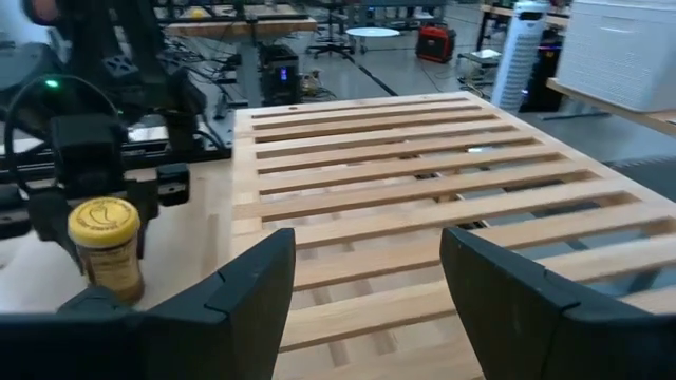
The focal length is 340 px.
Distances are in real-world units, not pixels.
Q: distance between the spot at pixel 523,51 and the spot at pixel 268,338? 2259 mm
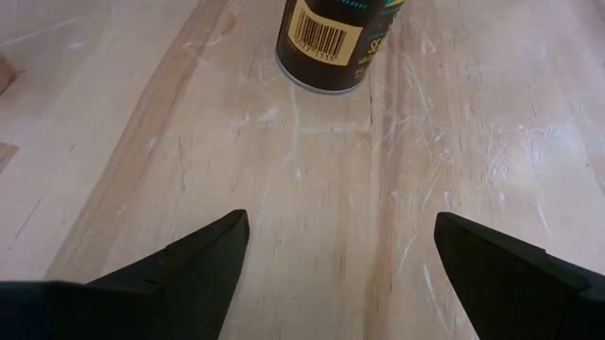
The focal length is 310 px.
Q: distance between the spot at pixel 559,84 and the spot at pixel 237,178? 219 mm
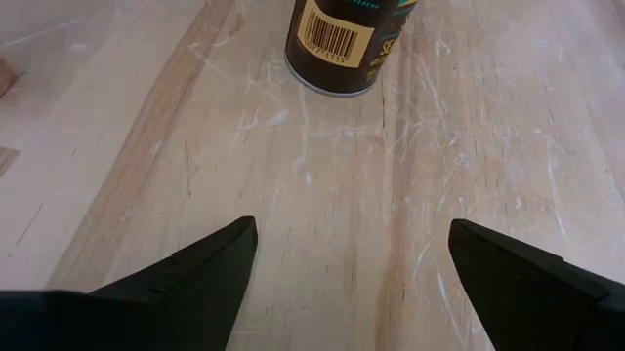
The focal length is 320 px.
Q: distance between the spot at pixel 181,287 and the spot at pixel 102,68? 119 mm
